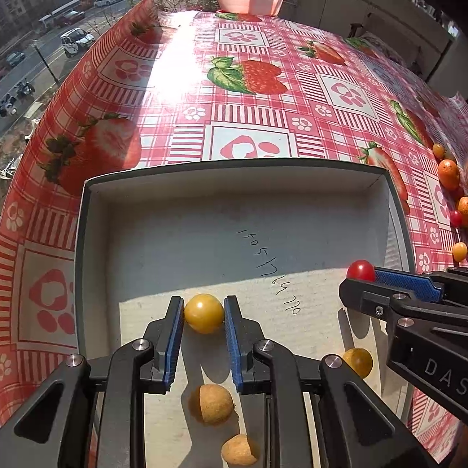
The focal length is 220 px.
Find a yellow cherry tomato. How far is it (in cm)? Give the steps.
Pixel: (202, 310)
Endpoints: (190, 299), (219, 327)
Span in pixels = √((219 − 190)² + (327 − 299)²) = 40 px
Physical span ≈ 2.1 cm
Depth = focal length × physical span ÷ span in pixels = 220 × 2.1 ÷ 40 = 11.6 cm
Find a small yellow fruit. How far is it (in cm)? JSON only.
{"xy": [211, 405], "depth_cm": 9.4}
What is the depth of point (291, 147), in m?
0.161
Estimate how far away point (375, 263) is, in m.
0.130
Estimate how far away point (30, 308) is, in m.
0.109
